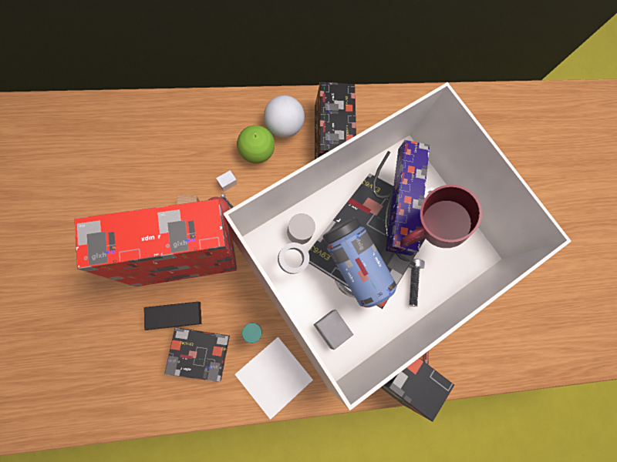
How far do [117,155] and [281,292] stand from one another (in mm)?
382

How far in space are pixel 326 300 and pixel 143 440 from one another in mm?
899

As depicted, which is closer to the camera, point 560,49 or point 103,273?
point 103,273

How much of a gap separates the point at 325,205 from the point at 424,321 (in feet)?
0.865

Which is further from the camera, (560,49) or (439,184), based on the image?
(560,49)

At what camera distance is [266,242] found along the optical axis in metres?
0.707

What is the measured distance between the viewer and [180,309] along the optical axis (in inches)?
25.42

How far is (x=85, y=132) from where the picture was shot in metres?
0.721

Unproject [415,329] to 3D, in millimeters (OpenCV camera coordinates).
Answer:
(175, 161, 659)

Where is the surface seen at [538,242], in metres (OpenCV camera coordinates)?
(0.365, 0.018, 0.637)

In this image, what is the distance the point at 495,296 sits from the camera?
55.3 cm

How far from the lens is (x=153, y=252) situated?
472mm

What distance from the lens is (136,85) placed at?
1000 millimetres

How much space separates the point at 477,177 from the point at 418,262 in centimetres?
17.5

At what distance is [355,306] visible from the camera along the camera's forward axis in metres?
0.697

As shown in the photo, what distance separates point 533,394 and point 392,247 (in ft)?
3.681

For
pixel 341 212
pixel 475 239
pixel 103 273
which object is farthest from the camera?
pixel 475 239

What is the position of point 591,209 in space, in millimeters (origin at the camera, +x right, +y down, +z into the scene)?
(558, -43, 793)

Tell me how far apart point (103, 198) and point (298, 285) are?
371mm

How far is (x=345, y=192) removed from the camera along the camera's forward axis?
744 millimetres

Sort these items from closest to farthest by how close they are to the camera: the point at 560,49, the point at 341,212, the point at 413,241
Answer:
the point at 413,241 → the point at 341,212 → the point at 560,49

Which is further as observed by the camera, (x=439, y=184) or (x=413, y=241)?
(x=439, y=184)

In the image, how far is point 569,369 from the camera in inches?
28.11
